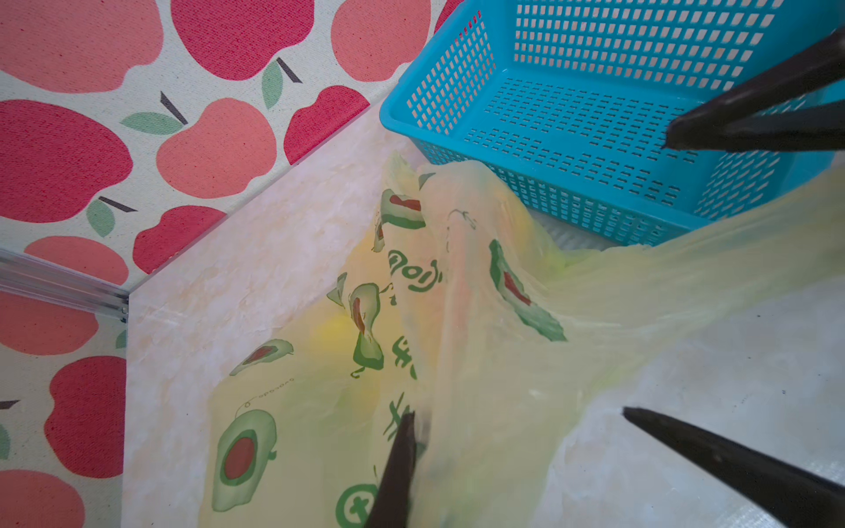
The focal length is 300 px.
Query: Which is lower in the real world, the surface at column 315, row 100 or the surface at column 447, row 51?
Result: The surface at column 315, row 100 is lower.
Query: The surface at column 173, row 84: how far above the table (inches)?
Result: Its height is 6.7 inches.
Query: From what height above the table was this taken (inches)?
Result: It's 12.2 inches up.
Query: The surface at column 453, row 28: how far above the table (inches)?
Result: It's 4.0 inches up.
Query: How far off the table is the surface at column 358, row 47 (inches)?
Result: It's 2.7 inches up.
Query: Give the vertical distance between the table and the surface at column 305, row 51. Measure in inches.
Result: Its height is 4.3 inches.
